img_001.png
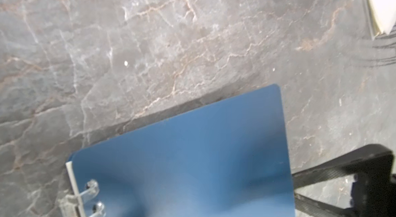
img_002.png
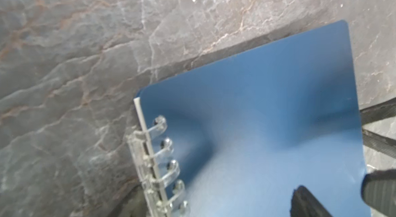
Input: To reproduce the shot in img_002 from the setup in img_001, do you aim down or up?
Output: down
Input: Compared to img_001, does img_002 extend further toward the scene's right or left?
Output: left
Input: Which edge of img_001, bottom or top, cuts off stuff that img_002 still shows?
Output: bottom
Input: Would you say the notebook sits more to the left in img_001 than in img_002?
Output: yes
